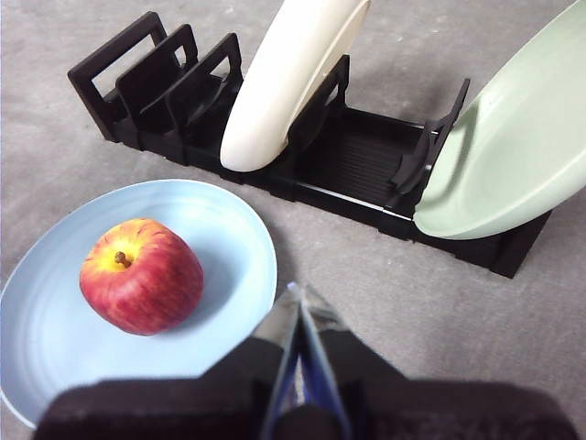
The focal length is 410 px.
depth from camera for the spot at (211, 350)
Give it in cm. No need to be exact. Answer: 28 cm
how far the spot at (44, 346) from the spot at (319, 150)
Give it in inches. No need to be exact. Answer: 10 in
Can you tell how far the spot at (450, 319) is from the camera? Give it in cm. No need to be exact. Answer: 28 cm
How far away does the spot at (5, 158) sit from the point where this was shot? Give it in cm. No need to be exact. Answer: 42 cm
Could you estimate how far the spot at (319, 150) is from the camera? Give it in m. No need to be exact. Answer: 0.38 m
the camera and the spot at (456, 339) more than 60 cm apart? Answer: no
